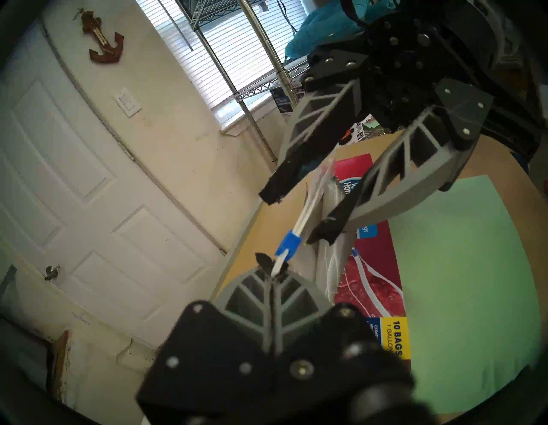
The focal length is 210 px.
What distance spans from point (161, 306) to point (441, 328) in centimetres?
142.0

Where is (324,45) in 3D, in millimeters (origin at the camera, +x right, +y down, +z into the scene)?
(35, -111, 126)

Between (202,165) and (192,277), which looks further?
(192,277)

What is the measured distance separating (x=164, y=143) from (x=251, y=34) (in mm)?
744

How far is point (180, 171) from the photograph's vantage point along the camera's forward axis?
0.99 m

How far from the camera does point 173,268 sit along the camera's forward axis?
116.3cm

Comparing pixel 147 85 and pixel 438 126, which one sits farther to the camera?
pixel 147 85

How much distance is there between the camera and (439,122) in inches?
3.30

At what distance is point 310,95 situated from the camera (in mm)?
117

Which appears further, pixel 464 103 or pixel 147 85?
pixel 147 85

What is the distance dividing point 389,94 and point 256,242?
309mm

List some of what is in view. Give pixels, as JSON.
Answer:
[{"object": "zipper", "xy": [287, 245]}]

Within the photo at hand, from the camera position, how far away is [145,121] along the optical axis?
0.85m

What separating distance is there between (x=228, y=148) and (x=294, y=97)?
0.54 meters

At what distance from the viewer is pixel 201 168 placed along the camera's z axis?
102.8 centimetres

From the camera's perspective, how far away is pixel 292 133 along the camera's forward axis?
111 mm

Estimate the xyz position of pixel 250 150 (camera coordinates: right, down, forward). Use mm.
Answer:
(-121, -330, 1108)

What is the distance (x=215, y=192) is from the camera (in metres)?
1.10
